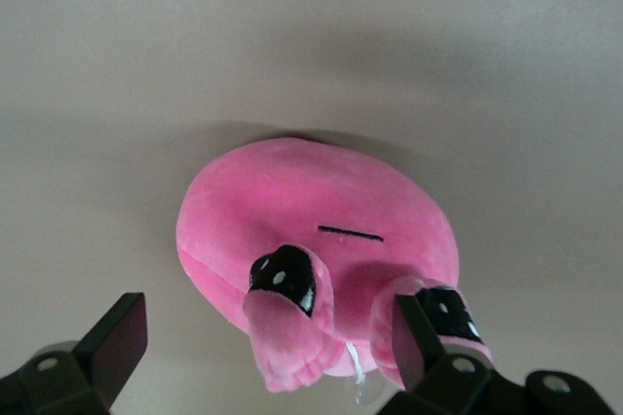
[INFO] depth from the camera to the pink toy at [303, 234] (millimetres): 219
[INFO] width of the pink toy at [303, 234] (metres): 0.172
